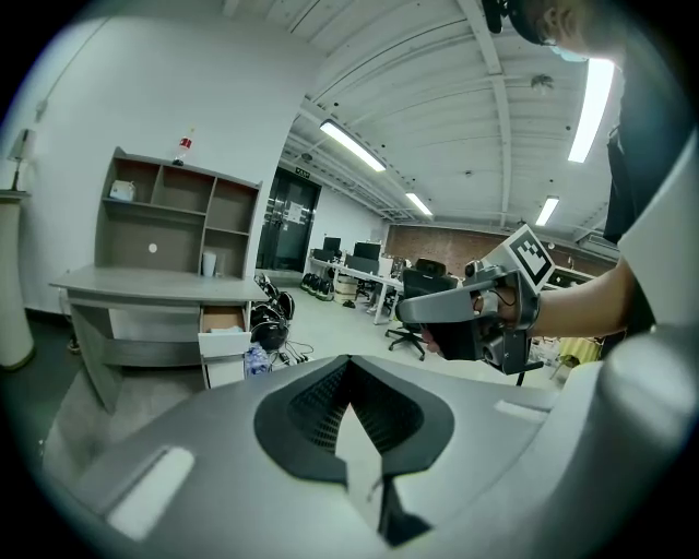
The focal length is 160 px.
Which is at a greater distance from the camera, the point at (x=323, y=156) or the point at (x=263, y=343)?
the point at (x=323, y=156)
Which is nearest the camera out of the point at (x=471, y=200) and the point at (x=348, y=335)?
the point at (x=348, y=335)
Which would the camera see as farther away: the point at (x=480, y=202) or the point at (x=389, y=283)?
the point at (x=480, y=202)
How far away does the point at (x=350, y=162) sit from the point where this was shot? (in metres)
2.99 metres
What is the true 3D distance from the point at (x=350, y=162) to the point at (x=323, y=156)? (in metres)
0.56 metres
